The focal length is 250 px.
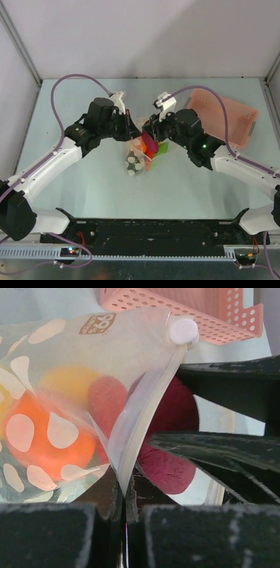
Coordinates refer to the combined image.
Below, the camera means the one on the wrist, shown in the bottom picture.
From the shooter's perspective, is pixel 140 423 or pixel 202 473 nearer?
pixel 140 423

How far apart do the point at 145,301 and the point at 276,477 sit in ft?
0.95

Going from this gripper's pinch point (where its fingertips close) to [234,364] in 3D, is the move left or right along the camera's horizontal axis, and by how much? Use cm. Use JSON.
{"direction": "right", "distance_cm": 5.6}

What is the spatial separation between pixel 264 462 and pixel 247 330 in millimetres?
385

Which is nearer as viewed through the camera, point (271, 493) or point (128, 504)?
point (128, 504)

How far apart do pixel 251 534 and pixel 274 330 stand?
2.480 feet

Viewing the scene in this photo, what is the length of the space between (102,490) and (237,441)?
0.06m

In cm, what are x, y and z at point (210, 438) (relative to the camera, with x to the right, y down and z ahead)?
(3.2, 0.5, 11.7)

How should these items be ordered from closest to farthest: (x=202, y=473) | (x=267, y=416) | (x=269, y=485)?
(x=269, y=485), (x=267, y=416), (x=202, y=473)

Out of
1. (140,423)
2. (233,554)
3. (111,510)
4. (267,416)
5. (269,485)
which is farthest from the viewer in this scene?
(267,416)

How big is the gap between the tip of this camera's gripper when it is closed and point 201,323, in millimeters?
329

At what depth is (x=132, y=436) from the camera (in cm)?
10.9

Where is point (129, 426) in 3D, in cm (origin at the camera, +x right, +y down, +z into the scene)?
(-0.5, -0.1, 11.5)

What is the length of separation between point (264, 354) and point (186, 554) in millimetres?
668

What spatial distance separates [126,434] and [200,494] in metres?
0.40

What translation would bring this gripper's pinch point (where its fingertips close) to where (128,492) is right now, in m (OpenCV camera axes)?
(0.004, 0.004, -0.057)

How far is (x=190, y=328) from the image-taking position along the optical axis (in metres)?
0.13

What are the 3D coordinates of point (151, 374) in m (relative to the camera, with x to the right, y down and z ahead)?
(0.006, -0.027, 0.127)

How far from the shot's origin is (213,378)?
0.431 ft

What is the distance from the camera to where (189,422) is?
14.4 centimetres

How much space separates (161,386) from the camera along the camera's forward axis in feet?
0.39

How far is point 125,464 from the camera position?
0.11 meters

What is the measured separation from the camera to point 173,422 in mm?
138

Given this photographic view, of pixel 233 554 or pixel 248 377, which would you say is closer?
pixel 233 554

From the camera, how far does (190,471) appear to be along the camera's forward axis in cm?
17.2

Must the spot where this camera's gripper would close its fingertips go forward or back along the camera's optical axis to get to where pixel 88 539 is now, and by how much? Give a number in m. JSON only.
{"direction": "back", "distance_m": 0.114}

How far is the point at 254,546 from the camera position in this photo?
0.105 feet
